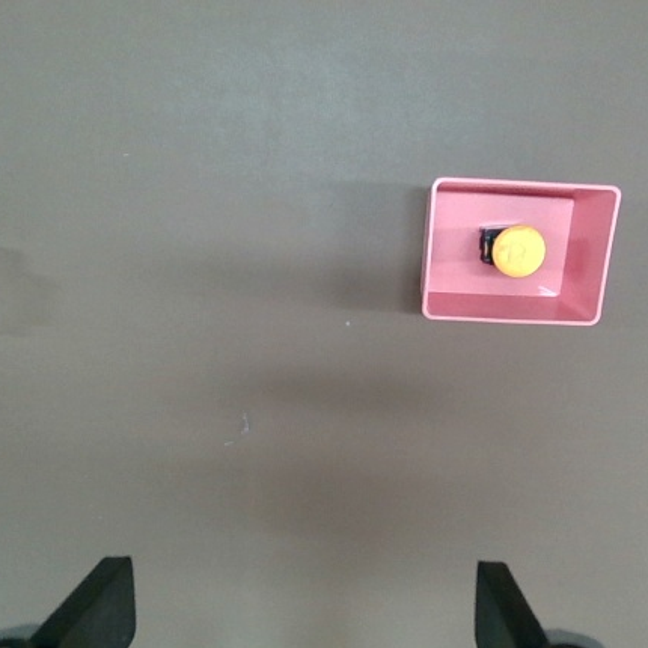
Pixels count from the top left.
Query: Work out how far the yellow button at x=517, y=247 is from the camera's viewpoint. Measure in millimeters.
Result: 439 millimeters
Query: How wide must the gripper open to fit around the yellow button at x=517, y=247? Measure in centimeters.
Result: 4.0 centimeters
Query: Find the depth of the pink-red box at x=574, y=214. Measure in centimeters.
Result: 50.6 centimeters
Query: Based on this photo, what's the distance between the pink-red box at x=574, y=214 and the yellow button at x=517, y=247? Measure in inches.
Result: 4.2 inches
